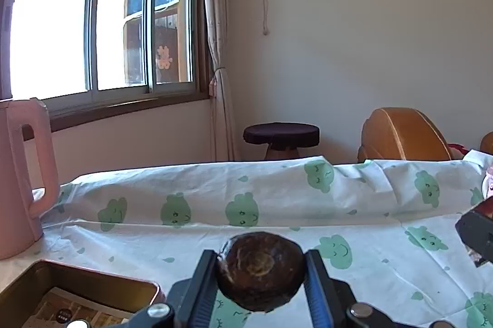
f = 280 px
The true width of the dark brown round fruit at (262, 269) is 0.034 m.
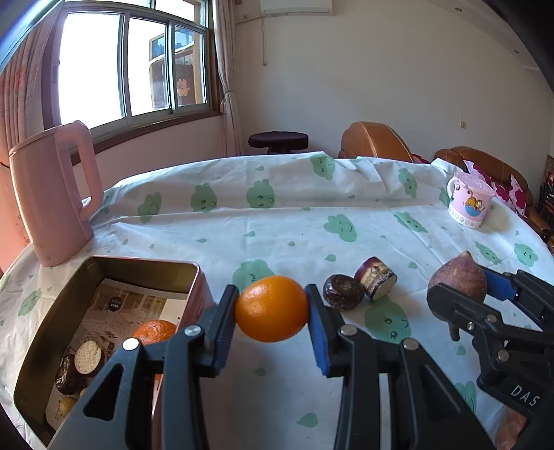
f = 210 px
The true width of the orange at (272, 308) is 0.038 m.
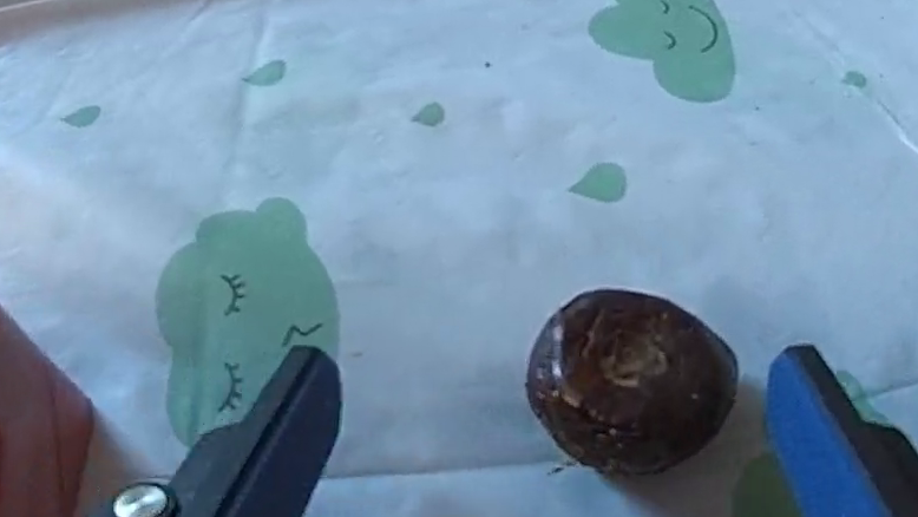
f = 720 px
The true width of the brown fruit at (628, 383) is 0.036 m.
